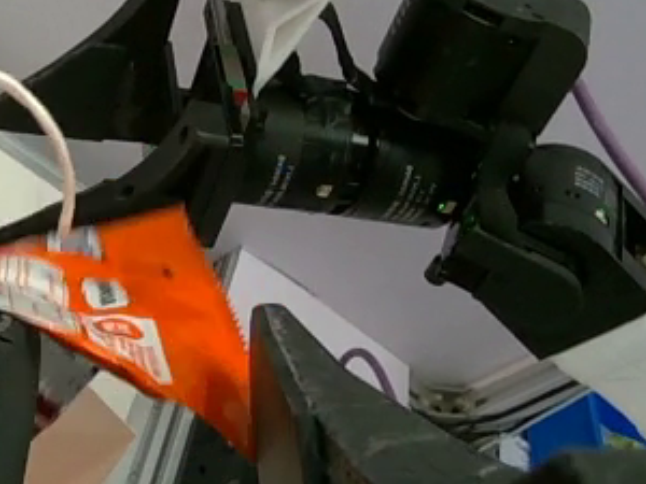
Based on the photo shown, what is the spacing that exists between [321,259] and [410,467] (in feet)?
2.42

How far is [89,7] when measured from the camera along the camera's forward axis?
64.7 centimetres

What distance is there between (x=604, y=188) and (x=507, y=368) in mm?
525

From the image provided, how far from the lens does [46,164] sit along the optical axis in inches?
27.66

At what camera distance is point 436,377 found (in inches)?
35.80

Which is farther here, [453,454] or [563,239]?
[563,239]

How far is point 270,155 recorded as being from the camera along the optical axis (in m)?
0.33

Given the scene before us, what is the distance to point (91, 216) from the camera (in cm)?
30.1

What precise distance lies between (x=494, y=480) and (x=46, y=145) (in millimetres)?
697

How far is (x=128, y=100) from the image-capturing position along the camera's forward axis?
39.1 centimetres

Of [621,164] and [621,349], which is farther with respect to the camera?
[621,164]

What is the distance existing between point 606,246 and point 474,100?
7.8cm

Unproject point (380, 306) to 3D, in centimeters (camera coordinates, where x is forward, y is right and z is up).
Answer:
(85.0, 5.2, -6.3)

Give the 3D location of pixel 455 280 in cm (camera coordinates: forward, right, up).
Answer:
(37.4, 5.4, -1.6)

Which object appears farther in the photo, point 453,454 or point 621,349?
point 621,349

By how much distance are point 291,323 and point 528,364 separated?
0.77m

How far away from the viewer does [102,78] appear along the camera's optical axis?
37.9 cm

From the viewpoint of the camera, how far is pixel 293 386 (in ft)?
0.34

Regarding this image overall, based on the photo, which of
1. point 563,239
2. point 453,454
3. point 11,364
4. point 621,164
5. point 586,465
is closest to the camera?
point 586,465

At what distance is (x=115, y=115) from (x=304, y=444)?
327 millimetres

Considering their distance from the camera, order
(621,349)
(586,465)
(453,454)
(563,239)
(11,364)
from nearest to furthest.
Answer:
(586,465)
(453,454)
(11,364)
(563,239)
(621,349)

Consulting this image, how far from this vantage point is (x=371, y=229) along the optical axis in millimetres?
785

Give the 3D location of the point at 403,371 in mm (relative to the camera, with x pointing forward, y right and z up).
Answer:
(894, 79, -132)
